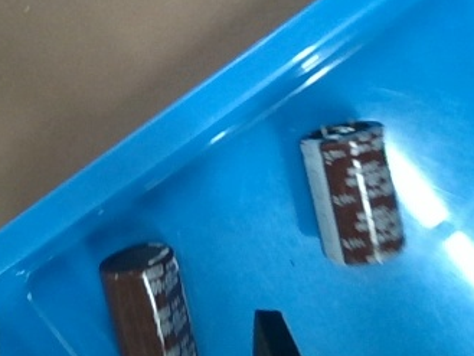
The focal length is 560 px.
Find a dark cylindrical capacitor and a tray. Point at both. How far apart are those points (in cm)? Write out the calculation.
Dark cylindrical capacitor: at (143, 284), depth ~ 20.2 cm
Tray: at (468, 39), depth ~ 20.7 cm
Gap in the image plane ~ 15.1 cm
Depth gap = 20.7 - 20.2 = 0.5 cm
Distance = sqrt(gap in the image plane**2 + depth gap**2) = sqrt(15.1**2 + 0.5**2) = 15.1 cm
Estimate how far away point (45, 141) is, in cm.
22.8
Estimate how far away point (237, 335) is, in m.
0.233
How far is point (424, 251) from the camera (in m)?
0.222
